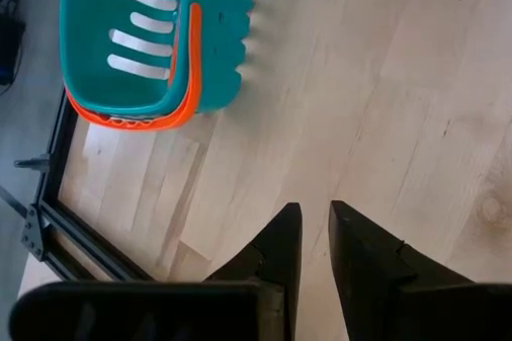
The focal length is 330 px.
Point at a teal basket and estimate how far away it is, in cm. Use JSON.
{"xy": [122, 82], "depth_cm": 32.8}
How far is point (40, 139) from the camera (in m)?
2.154
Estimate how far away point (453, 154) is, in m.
0.230
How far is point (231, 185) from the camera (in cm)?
32.3
